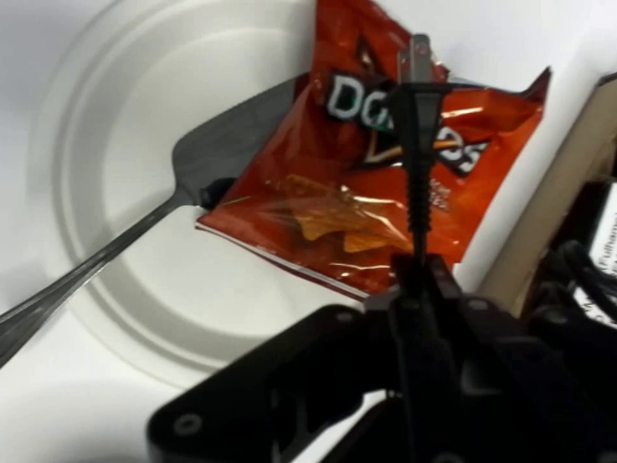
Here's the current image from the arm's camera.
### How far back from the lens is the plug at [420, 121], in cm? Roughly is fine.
15 cm.

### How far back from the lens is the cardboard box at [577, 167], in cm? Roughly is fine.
26 cm.

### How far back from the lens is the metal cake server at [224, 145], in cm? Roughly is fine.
25 cm.

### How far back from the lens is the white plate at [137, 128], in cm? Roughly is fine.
25 cm.

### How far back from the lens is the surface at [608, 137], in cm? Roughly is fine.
24 cm.

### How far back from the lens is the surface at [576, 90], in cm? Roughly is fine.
29 cm.

